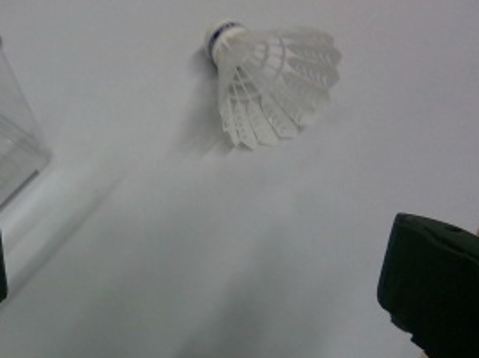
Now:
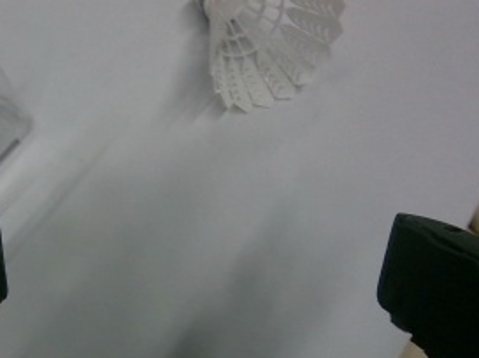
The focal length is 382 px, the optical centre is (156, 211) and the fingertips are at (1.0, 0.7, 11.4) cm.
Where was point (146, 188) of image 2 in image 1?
[157, 218]
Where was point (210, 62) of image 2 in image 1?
[219, 103]
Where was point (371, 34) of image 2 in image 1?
[365, 81]
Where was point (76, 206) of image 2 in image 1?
[90, 233]
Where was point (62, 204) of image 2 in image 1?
[76, 231]
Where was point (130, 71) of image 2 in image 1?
[144, 110]
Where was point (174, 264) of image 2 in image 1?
[180, 288]
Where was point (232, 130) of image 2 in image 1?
[239, 166]
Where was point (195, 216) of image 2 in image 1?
[203, 244]
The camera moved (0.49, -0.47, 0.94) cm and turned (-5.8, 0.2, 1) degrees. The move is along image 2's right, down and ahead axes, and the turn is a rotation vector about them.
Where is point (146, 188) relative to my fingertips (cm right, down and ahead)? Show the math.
In image 1: (157, 218)
Lens distortion: small
With the camera's turn undone = (157, 218) rotated by (5.8, -0.2, -1) degrees = (155, 179)
Parallax in x = 155 - 146 = 9 px, too small to triangulate
Estimated depth ~ 18.5 cm
Right of the camera = (x - centre x) * depth / focal length = (146 - 156) * 18.5 / 382 = -0.5 cm
Down from the camera = (y - centre y) * depth / focal length = (188 - 211) * 18.5 / 382 = -1.1 cm
From the fingertips = (right, down, depth) - fingertips = (-0.5, -1.1, 18.5) - (1.0, 0.7, 11.4) = (-1.5, -1.8, 7.1) cm
Would closing now pinch that exact spot? no
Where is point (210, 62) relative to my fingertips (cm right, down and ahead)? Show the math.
In image 1: (219, 103)
Lens distortion: small
With the camera's turn undone = (219, 103) rotated by (5.8, -0.2, -1) degrees = (218, 59)
Parallax in x = 218 - 210 = 8 px, too small to triangulate
Estimated depth ~ 18.3 cm
Right of the camera = (x - centre x) * depth / focal length = (210 - 156) * 18.3 / 382 = 2.6 cm
Down from the camera = (y - centre y) * depth / focal length = (62 - 211) * 18.3 / 382 = -7.1 cm
From the fingertips = (right, down, depth) - fingertips = (2.6, -7.1, 18.3) - (1.0, 0.7, 11.4) = (1.6, -7.8, 6.9) cm
Would closing now pinch that exact spot? no
